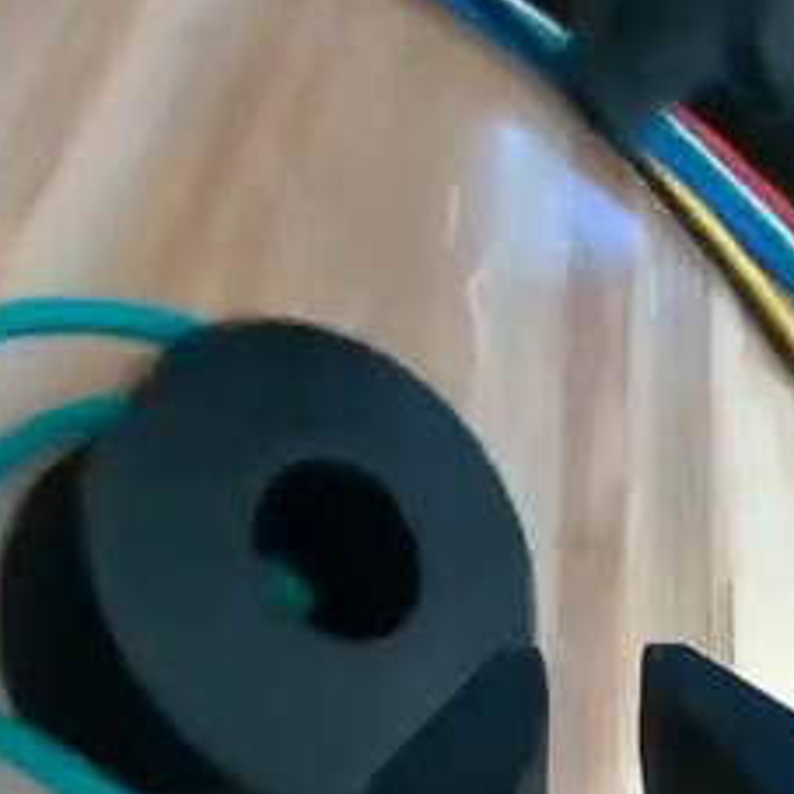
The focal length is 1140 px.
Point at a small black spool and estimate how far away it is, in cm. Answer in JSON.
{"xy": [264, 571], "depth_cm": 13.6}
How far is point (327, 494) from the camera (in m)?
0.154
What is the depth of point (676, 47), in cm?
12.2
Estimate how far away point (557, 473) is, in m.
0.235
